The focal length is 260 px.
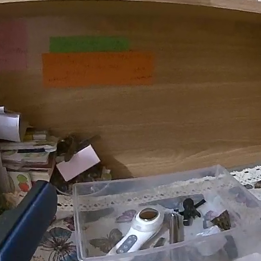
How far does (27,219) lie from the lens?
0.278ft

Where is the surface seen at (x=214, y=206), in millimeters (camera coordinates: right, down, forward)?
(150, 141, 436)

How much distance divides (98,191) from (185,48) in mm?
308

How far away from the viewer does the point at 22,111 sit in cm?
45.3

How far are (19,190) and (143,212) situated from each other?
20.1 centimetres

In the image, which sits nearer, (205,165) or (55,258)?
(55,258)

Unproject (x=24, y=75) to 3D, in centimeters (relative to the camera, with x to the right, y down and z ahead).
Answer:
(-19.5, -9.6, 43.2)

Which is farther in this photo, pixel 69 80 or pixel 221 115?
pixel 221 115

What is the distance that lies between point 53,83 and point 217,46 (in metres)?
0.327

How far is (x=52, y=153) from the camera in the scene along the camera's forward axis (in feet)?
1.300

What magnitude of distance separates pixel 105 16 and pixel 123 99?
15.8 cm

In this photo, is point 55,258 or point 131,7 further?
point 55,258

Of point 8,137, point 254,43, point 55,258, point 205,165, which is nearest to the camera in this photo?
point 55,258

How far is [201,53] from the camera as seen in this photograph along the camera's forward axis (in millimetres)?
475

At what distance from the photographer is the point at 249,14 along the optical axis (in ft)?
0.884

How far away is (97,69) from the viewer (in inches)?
17.85

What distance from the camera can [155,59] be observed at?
0.465 metres

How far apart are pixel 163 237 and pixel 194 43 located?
35.7 centimetres

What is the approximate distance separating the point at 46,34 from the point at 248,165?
495mm

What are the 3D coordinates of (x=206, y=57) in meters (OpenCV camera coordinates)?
(0.150, -0.145, 0.480)

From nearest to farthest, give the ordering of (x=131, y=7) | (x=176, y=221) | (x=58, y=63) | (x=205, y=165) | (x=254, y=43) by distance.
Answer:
1. (x=131, y=7)
2. (x=176, y=221)
3. (x=58, y=63)
4. (x=254, y=43)
5. (x=205, y=165)

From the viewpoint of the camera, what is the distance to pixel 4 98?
1.438ft

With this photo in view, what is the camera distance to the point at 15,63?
421 millimetres
